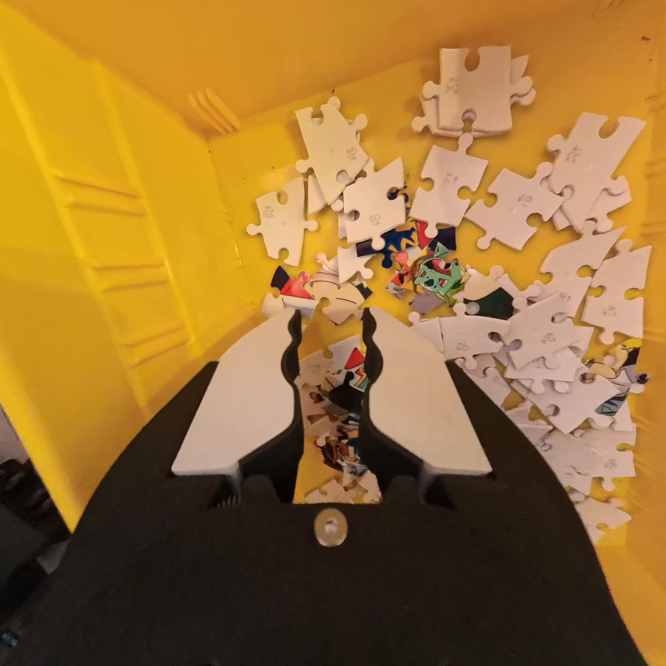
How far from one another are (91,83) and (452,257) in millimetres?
144

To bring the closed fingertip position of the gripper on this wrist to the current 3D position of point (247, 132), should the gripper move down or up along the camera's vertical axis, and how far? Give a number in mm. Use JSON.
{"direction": "up", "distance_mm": 83}

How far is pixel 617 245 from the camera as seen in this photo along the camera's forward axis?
0.118 metres

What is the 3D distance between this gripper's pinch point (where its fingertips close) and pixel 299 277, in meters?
0.026

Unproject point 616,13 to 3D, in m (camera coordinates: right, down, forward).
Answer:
(0.103, -0.116, 0.102)

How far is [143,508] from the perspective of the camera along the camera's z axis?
2.17 inches

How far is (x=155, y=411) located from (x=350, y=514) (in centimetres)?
7.4

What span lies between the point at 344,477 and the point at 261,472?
12.0 cm

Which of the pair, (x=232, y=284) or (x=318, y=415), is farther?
(x=318, y=415)

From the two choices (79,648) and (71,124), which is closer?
(79,648)

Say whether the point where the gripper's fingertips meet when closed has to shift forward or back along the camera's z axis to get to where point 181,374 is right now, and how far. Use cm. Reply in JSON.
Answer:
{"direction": "back", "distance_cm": 4.0}

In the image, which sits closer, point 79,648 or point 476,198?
point 79,648

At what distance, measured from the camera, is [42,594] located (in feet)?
0.771

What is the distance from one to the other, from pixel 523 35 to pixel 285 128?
9.9cm

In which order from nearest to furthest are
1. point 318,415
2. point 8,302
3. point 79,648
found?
point 79,648 → point 8,302 → point 318,415

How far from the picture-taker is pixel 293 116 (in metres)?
0.125

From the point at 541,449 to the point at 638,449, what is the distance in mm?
43

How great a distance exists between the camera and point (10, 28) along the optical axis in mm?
68

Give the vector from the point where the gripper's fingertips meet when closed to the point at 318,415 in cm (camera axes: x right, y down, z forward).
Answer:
(-0.9, 5.8, 1.9)

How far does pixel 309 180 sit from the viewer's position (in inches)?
5.09

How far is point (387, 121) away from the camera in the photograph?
0.397 ft

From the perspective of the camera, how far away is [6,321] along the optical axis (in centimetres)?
6.1

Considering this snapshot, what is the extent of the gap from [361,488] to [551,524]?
13.6 cm

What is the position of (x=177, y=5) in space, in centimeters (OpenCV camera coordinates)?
(-4.2, -8.8, 7.5)

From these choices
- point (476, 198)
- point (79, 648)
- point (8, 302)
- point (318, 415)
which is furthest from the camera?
point (318, 415)

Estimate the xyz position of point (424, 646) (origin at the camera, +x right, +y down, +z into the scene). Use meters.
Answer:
(0.012, 0.042, 0.037)

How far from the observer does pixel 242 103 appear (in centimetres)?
11.8
